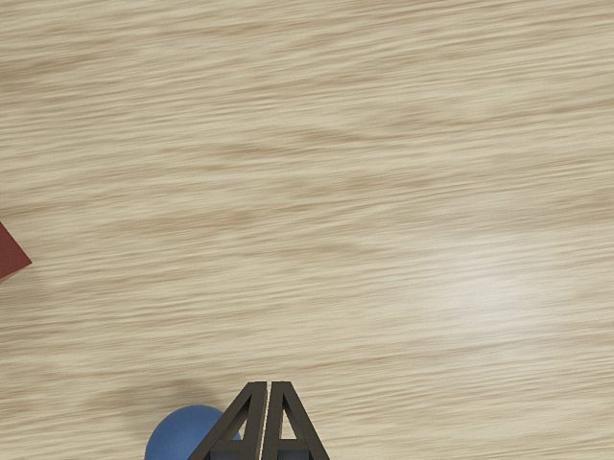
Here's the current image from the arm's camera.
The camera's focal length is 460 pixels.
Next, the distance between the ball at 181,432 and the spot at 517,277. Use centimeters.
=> Around 15.0 centimeters, point to point.
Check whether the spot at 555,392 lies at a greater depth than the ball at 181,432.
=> yes
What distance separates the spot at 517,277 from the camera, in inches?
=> 7.7 inches from the camera.
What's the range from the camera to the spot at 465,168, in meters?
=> 0.184 meters.
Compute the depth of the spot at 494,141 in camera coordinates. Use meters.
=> Its depth is about 0.182 meters.
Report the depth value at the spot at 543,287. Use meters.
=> Looks like 0.196 meters.
